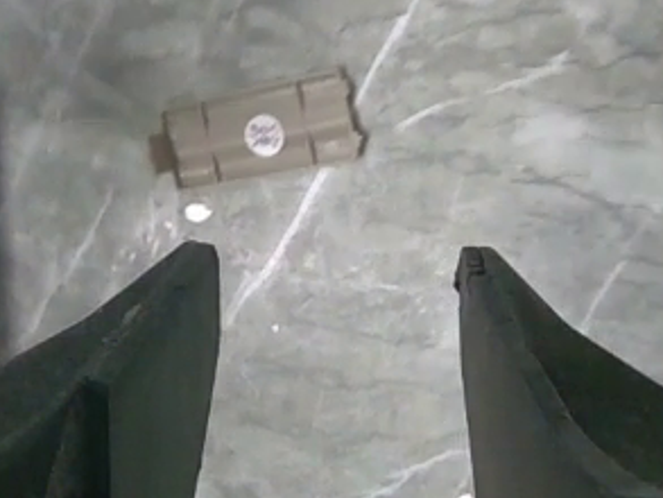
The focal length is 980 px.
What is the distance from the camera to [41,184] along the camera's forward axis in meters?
0.293

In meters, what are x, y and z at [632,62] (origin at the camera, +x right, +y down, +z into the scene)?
(0.069, -0.043, 0.219)

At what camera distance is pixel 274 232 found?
0.873ft

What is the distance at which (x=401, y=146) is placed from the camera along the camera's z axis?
0.246 meters

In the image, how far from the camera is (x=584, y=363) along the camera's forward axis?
0.096m

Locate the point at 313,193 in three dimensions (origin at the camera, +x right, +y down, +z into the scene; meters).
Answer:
(-0.005, -0.015, 0.259)

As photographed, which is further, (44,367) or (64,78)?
(64,78)

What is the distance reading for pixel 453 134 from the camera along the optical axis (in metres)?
0.240

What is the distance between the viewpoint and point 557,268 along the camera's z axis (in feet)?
0.780

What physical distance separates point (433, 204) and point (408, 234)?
0.034 ft

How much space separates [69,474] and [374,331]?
184mm

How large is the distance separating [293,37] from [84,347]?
0.162m

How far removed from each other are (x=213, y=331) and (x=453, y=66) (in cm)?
11.6

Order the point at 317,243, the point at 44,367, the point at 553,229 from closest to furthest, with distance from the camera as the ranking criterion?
the point at 44,367 → the point at 553,229 → the point at 317,243

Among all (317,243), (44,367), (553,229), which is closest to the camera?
(44,367)

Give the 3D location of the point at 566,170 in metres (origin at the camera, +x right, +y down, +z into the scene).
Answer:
(0.056, -0.019, 0.231)

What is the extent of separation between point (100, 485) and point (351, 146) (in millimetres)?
169

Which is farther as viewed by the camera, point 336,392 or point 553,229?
point 336,392

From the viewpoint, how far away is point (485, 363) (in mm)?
102

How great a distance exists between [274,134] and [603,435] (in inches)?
7.47

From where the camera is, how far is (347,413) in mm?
271

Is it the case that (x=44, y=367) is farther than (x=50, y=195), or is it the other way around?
(x=50, y=195)

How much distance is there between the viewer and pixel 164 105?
0.270 meters
